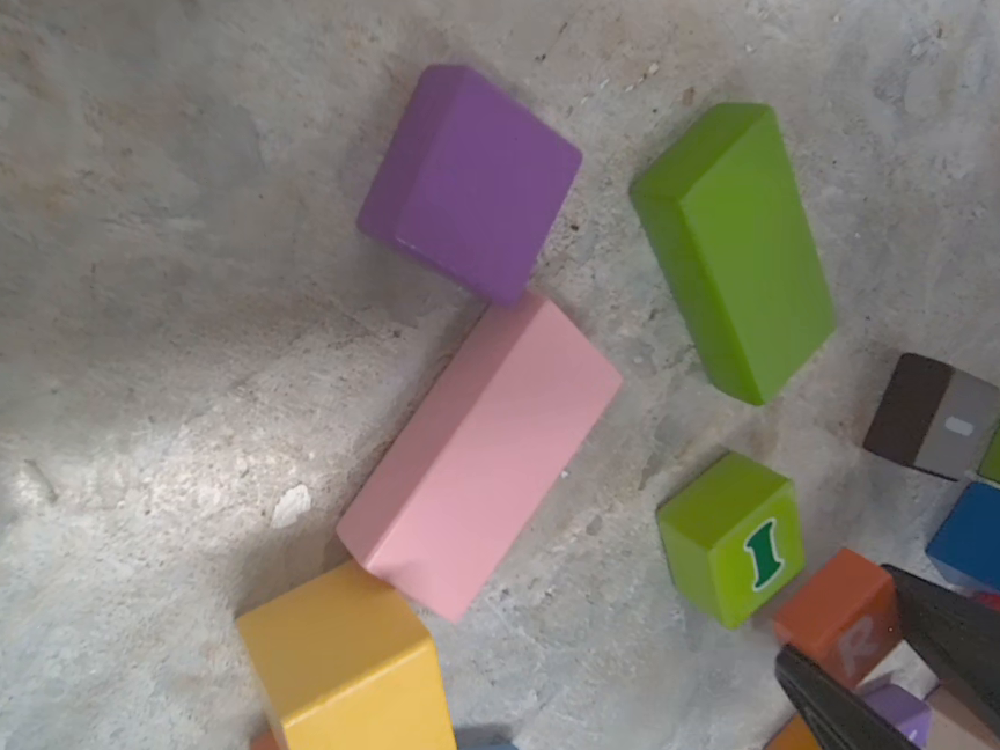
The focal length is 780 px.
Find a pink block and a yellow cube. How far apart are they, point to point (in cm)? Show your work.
Pink block: at (482, 454), depth ≈ 14.8 cm
Yellow cube: at (350, 695), depth ≈ 13.2 cm
Gap across the image ≈ 4.3 cm
Depth gap = 14.8 - 13.2 = 1.6 cm
Total distance = √(gap across the image² + depth gap²) = √(4.3² + 1.6²) = 4.6 cm
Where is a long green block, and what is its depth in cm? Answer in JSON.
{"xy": [735, 249], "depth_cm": 16.3}
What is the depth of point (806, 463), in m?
0.220
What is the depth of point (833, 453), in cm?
22.4
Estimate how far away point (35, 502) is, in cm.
12.8
